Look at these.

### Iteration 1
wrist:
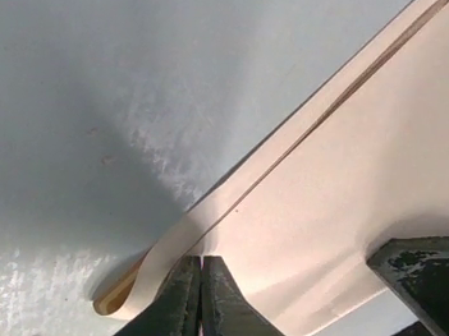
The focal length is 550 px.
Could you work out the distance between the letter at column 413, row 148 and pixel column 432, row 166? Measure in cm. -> Best guess: 1.3 centimeters.
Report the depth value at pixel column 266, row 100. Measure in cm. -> I'd say 12.3 centimeters.
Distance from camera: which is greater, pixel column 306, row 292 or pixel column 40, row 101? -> The farther one is pixel column 306, row 292.
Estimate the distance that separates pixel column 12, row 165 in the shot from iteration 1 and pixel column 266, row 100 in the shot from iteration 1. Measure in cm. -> About 5.6 centimeters.

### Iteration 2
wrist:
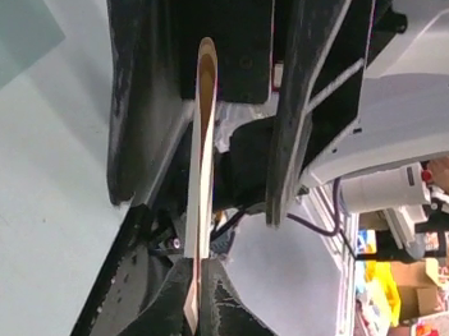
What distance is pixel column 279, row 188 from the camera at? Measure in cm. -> 16.6 centimeters or so.

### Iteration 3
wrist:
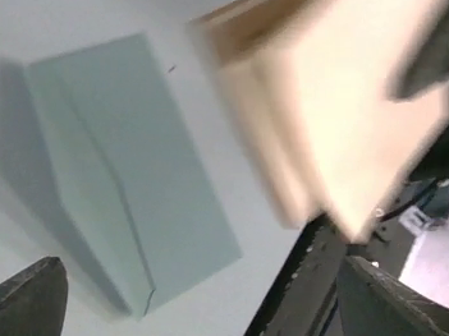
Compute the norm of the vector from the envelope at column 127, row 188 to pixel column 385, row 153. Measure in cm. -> roughly 25.9 centimeters
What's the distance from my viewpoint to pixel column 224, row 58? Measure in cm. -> 16.9 centimeters from the camera.
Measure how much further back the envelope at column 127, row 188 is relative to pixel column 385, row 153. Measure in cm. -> 20.9 centimeters, approximately.
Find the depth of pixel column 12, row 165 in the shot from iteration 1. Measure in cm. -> I'd say 9.3 centimeters.
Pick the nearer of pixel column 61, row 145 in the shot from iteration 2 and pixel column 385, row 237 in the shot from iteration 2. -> Pixel column 61, row 145 in the shot from iteration 2 is nearer.

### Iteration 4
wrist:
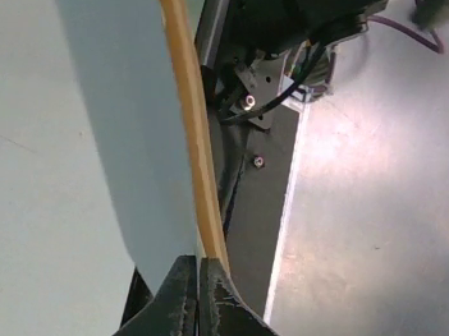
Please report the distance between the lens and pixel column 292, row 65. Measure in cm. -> About 56.1 centimeters.
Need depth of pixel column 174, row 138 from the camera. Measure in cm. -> 13.8 centimeters.
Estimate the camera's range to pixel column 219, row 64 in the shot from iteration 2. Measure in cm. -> About 22.4 centimeters.
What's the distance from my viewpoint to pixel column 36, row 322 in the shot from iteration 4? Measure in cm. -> Somewhere near 37.1 centimeters.
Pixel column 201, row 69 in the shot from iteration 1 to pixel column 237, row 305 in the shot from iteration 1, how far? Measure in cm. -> Roughly 4.6 centimeters in a straight line.
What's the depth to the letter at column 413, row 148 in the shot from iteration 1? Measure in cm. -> Roughly 17.2 centimeters.
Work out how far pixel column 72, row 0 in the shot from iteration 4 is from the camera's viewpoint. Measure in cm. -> The camera is 43.0 centimeters from pixel column 72, row 0 in the shot from iteration 4.
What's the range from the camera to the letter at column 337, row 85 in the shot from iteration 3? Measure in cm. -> About 19.4 centimeters.
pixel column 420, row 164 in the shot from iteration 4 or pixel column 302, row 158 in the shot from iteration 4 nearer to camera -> Pixel column 302, row 158 in the shot from iteration 4 is closest.
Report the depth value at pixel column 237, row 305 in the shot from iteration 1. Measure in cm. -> Its depth is about 10.5 centimeters.
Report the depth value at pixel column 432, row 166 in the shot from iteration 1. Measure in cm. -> It's about 17.9 centimeters away.
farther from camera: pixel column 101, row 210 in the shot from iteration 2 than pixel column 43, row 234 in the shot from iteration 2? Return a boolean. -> True
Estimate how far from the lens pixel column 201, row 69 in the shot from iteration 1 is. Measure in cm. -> I'd estimate 10.5 centimeters.
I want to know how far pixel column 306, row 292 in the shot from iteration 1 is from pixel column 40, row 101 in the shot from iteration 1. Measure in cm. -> I get 13.1 centimeters.
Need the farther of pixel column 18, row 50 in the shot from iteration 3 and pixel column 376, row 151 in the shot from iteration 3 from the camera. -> Pixel column 18, row 50 in the shot from iteration 3 is the farther one.
